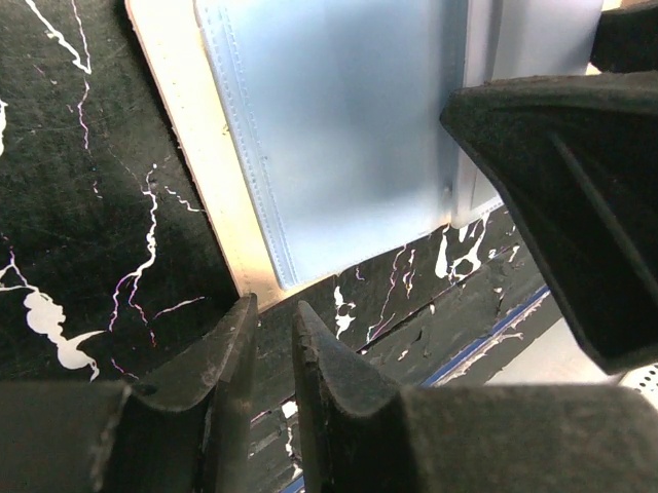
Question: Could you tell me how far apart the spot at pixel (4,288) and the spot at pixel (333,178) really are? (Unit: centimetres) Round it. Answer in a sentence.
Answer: Measured in 3D, the distance from the spot at pixel (4,288) to the spot at pixel (333,178) is 10 centimetres.

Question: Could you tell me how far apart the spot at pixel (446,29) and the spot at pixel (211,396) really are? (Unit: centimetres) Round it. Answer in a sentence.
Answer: Measured in 3D, the distance from the spot at pixel (446,29) to the spot at pixel (211,396) is 13 centimetres.

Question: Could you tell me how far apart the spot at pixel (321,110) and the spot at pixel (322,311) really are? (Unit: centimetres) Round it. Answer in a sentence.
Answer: Measured in 3D, the distance from the spot at pixel (321,110) to the spot at pixel (322,311) is 8 centimetres.

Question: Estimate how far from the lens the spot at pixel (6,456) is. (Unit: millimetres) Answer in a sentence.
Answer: The camera is separated from the spot at pixel (6,456) by 28 millimetres.

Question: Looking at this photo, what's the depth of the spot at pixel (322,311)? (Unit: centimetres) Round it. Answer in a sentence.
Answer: In this image, the depth of the spot at pixel (322,311) is roughly 18 centimetres.

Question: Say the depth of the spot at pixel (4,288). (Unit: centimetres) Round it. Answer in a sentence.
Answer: The spot at pixel (4,288) has a depth from the camera of 10 centimetres.

